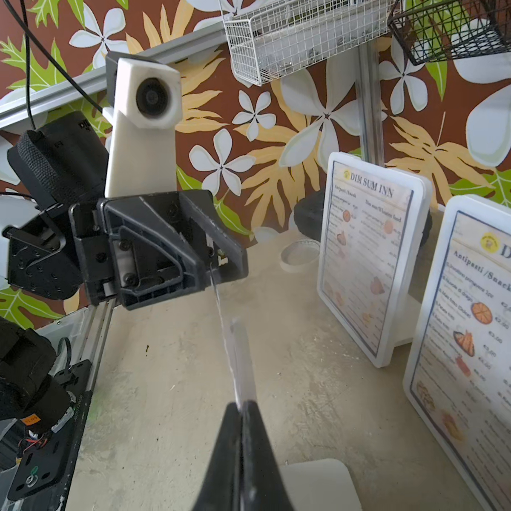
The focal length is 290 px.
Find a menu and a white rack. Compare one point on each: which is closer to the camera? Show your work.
Menu: at (370, 203), depth ≈ 32.7 cm
White rack: at (290, 34), depth ≈ 44.5 cm
Comparison: 32.7 < 44.5
Closer to the camera: menu
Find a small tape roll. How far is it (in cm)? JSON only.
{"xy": [299, 256], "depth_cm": 59.7}
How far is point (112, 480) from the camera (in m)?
0.357
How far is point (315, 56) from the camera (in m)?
0.462
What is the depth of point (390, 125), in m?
0.656
